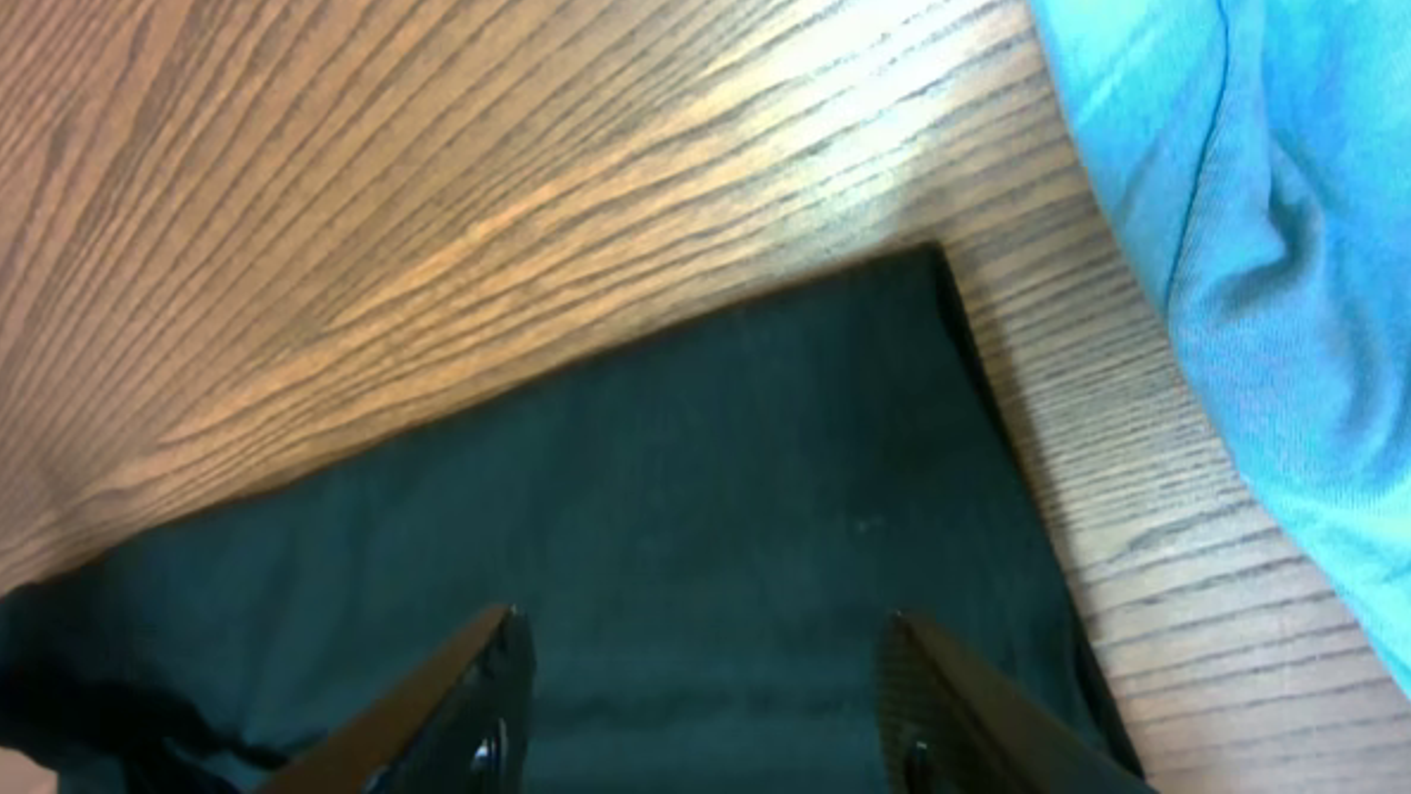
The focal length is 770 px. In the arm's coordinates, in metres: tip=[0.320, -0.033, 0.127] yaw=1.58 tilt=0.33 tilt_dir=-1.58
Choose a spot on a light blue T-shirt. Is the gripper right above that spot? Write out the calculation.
Light blue T-shirt: pixel (1260, 58)
Going straight down, the gripper lands at: (863, 301)
Gap right in the image ≈ 0.073 m
Gap up in the image ≈ 0.064 m
Image right, in the arm's axes = (cos(yaw), sin(yaw)) = (cos(1.58), sin(1.58)) = (-0.009, 1.000)
Image up, in the arm's axes = (-sin(yaw), cos(yaw)) = (-1.000, -0.009)
Move = gap right × image right + gap up × image up = 0.073 × (-0.009, 1.000) + 0.064 × (-1.000, -0.009) = (-0.065, 0.072) m
New position = tip + move = (0.320, -0.033) + (-0.065, 0.072) = (0.255, 0.039) m
Distance to move = √((-0.065)² + 0.072²) = 0.097 m
Lined up (within 0.02 m)? 0.097 ≥ 0.02, so no
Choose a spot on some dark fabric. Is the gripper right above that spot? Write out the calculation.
Dark fabric: pixel (742, 486)
Going straight down, the gripper lands at: (863, 301)
Gap right in the image ≈ -0.032 m
Gap up in the image ≈ -0.066 m
Image right, in the arm's axes = (cos(yaw), sin(yaw)) = (cos(1.58), sin(1.58)) = (-0.009, 1.000)
Image up, in the arm's axes = (-sin(yaw), cos(yaw)) = (-1.000, -0.009)
Move = gap right × image right + gap up × image up = -0.032 × (-0.009, 1.000) + (-0.066) × (-1.000, -0.009) = (0.066, -0.031) m
New position = tip + move = (0.320, -0.033) + (0.066, -0.031) = (0.386, -0.064) m
Distance to move = √(0.066² + (-0.031)²) = 0.073 m
Lined up (within 0.02 m)? 0.073 ≥ 0.02, so no
